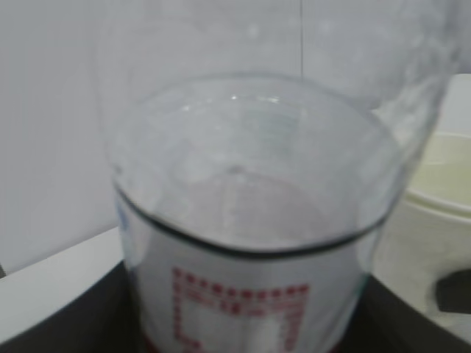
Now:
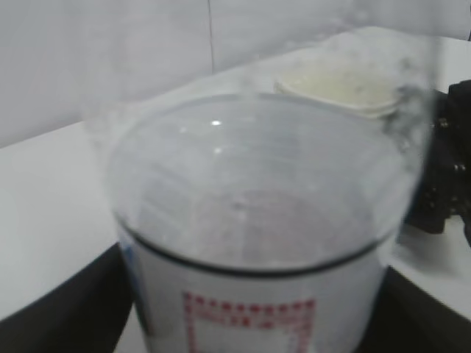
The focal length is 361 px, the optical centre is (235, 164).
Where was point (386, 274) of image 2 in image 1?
on the gripper
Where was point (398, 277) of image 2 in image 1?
on the gripper
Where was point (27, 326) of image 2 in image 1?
on the gripper
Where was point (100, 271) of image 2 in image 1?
on the gripper
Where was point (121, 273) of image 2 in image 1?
on the gripper
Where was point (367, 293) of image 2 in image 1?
on the gripper
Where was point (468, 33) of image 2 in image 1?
out of view
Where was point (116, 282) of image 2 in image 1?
on the gripper
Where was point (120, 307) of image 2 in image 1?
on the gripper
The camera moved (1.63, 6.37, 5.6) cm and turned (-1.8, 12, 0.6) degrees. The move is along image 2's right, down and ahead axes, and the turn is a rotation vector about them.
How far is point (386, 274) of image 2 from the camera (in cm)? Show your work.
Same point in image 1: it moves with the camera, so can't triangulate
Estimated depth ~ 9.7 cm
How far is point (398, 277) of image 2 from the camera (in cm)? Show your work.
Same point in image 1: it moves with the camera, so can't triangulate
Estimated depth ~ 9.6 cm
